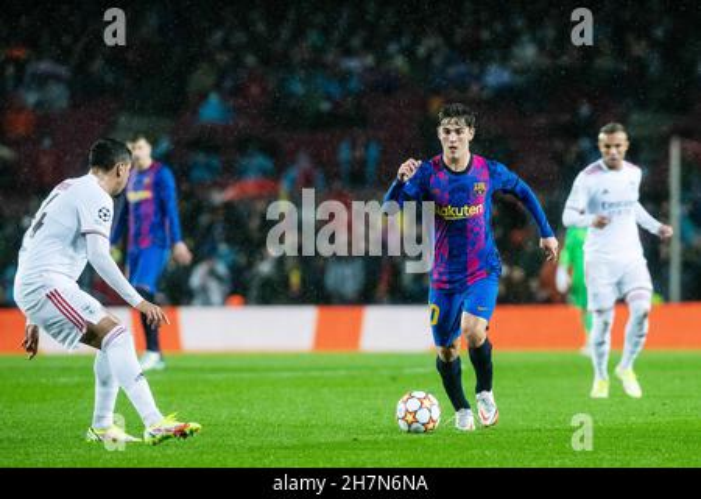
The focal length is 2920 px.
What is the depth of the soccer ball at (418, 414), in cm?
1829.7
